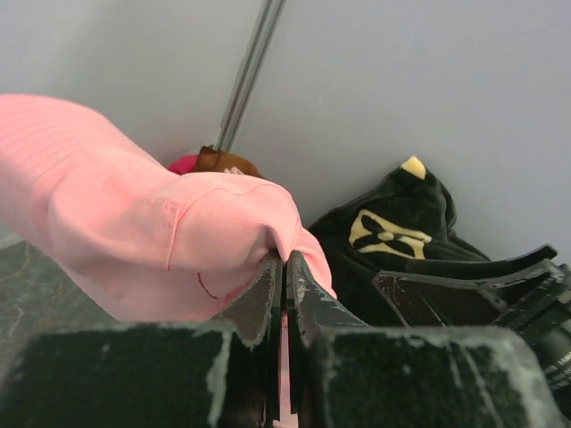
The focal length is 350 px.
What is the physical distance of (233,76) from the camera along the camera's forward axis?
70.9cm

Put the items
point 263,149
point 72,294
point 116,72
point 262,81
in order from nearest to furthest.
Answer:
point 116,72 < point 72,294 < point 262,81 < point 263,149

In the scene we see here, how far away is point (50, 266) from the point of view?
0.522m

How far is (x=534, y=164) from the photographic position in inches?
20.66

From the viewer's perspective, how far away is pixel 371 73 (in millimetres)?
598

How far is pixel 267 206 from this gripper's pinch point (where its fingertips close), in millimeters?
24

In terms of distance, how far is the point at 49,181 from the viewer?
6.17 inches

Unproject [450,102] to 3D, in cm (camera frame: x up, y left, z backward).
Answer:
(17.7, -25.4, -55.1)

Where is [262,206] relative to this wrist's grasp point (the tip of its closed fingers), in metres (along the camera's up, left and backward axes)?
(0.022, 0.010, -0.003)

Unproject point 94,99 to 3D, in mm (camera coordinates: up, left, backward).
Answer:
(156, 270, -473)

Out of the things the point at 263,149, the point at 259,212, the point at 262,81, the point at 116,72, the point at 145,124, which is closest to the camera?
the point at 259,212

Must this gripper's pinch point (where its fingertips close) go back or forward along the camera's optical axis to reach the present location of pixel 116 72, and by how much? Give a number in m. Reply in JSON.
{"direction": "forward", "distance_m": 0.324}

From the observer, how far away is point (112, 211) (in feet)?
0.515

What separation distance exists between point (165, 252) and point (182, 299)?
0.085ft

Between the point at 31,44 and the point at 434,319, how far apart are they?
0.472 metres

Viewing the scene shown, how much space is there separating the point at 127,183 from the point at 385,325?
1.600ft

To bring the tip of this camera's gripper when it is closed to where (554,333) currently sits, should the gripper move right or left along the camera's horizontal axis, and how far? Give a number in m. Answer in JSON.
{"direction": "right", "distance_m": 0.170}

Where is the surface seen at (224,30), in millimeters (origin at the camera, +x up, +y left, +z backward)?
(312, 113, -590)

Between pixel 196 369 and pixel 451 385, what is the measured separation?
0.074 ft

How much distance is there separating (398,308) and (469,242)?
44.3 cm

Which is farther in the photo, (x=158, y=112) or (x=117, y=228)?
(x=158, y=112)

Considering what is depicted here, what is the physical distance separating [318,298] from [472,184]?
0.584m

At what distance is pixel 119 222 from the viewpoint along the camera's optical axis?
0.153m

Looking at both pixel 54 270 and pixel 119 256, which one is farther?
pixel 54 270

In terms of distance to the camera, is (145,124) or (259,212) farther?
(145,124)

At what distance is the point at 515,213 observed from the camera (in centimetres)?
57.2

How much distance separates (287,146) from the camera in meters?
0.766
